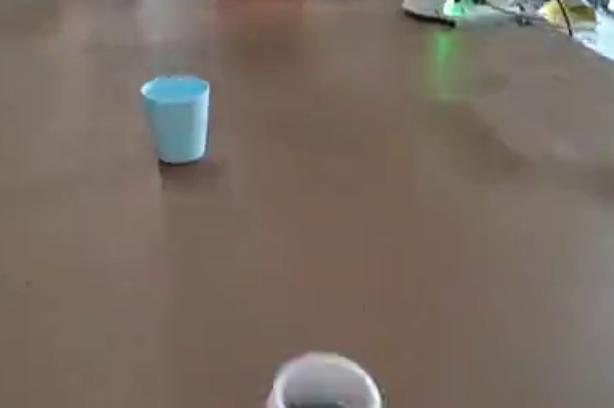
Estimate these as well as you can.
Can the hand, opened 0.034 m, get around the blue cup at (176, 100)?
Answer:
No.
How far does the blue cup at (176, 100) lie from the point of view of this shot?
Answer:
67.2 cm.
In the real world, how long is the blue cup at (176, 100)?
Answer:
10.2 cm.
